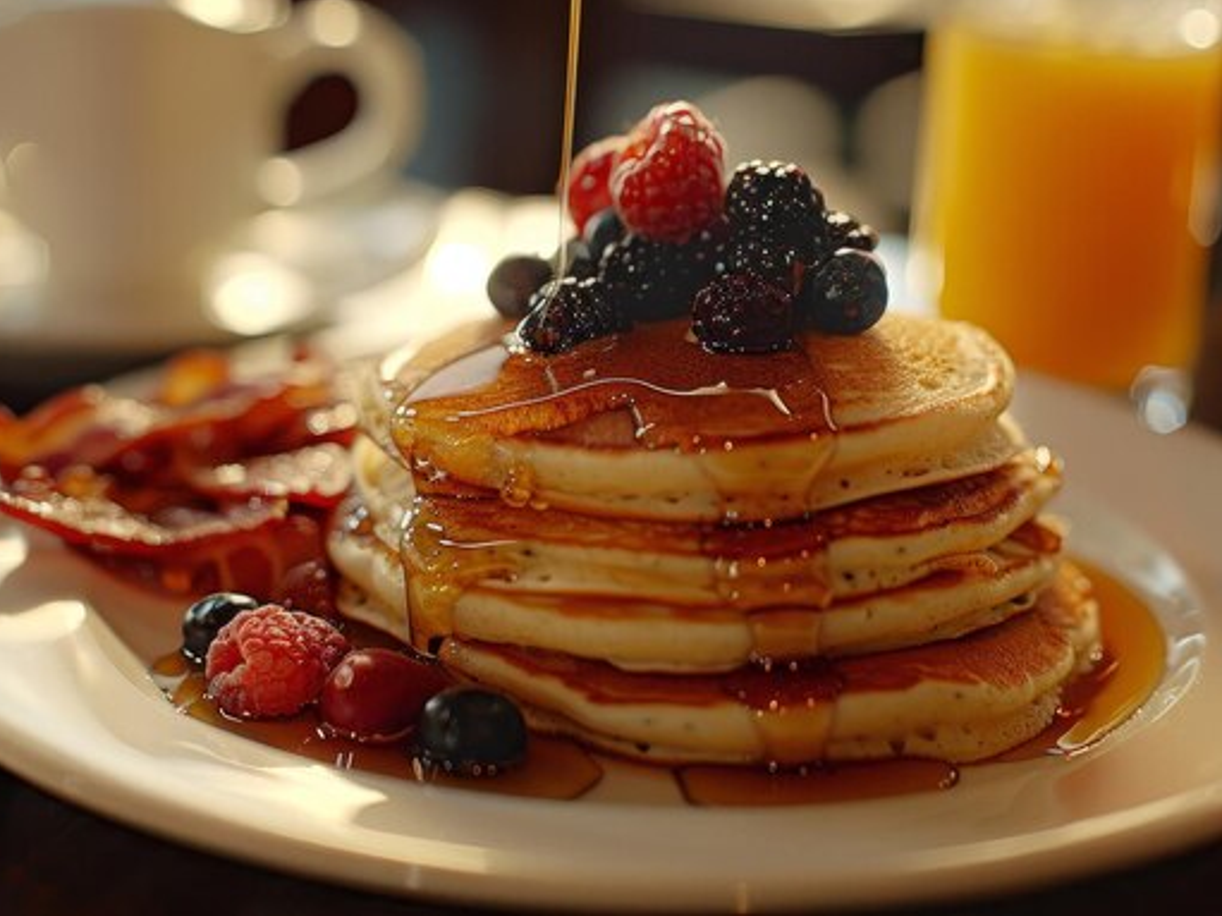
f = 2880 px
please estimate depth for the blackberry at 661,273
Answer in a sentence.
Along the camera's viewing axis, the blackberry at 661,273 is 46.9 cm out.
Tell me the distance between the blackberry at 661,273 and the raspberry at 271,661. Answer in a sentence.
Going straight from the blackberry at 661,273 to the raspberry at 271,661 covers 9.1 cm.
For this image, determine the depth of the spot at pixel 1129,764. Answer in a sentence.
In this image, the depth of the spot at pixel 1129,764 is roughly 41.2 cm.
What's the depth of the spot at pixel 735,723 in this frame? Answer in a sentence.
From the viewpoint of this photo, the spot at pixel 735,723 is 42.8 cm away.
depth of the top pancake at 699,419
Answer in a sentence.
In camera coordinates, the top pancake at 699,419 has a depth of 43.8 cm.
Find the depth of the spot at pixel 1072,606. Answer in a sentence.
The depth of the spot at pixel 1072,606 is 47.3 cm.
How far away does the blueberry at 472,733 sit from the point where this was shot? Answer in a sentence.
The range from the camera to the blueberry at 472,733 is 41.9 cm.
